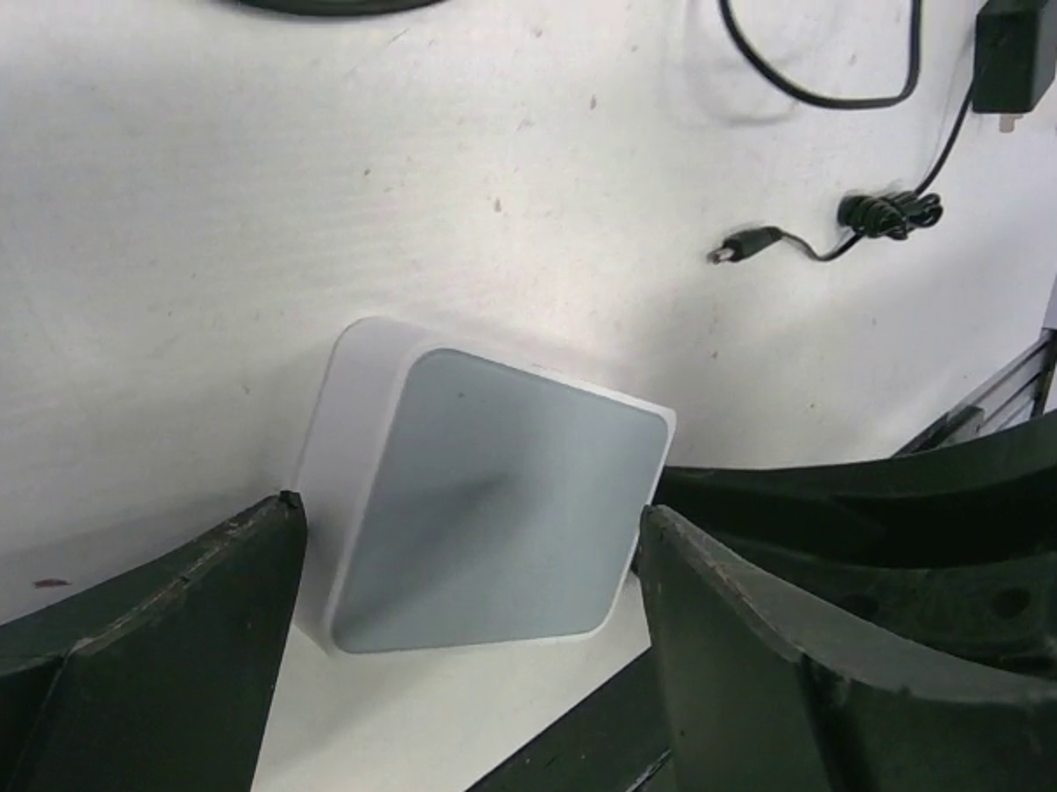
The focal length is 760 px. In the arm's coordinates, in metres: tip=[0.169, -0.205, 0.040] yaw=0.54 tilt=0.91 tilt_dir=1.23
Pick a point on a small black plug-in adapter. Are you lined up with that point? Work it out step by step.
Small black plug-in adapter: at (1015, 44)
Going straight down, the gripper lands at: (432, 499)
Gap right in the picture ≈ 0.344 m
Gap up in the picture ≈ 0.115 m
Picture right, in the arm's axes = (cos(yaw), sin(yaw)) = (cos(0.54), sin(0.54)) = (0.858, 0.514)
Picture up, in the arm's axes = (-sin(yaw), cos(yaw)) = (-0.514, 0.858)
Move = gap right × picture right + gap up × picture up = 0.344 × (0.858, 0.514) + 0.115 × (-0.514, 0.858) = (0.236, 0.275) m
Target = tip + move = (0.169, -0.205) + (0.236, 0.275) = (0.405, 0.070) m
Length of the move = √(0.236² + 0.275²) = 0.362 m
Lined up (within 0.02 m)? 0.362 ≥ 0.02, so no
